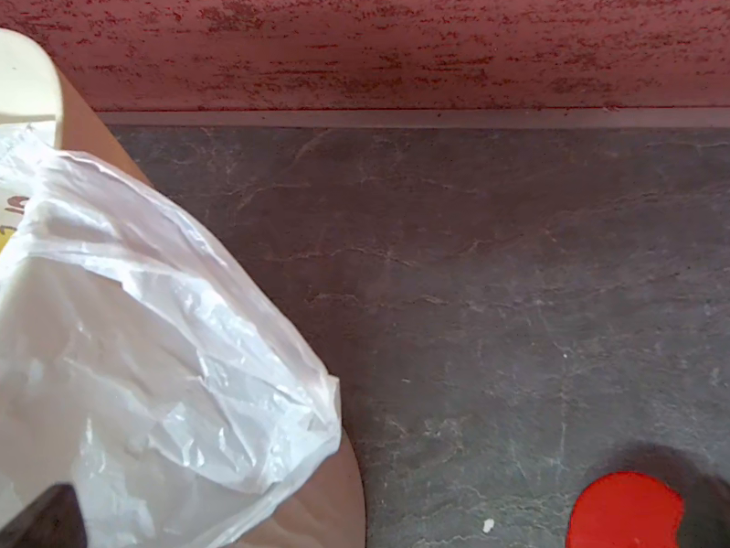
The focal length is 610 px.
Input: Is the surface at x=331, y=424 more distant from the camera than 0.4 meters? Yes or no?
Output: no
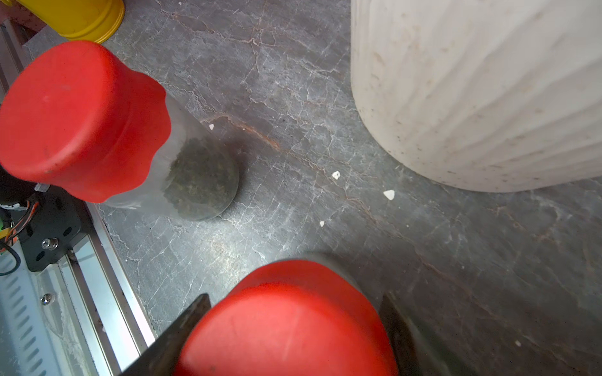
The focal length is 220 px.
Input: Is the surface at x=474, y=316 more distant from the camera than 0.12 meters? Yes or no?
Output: yes
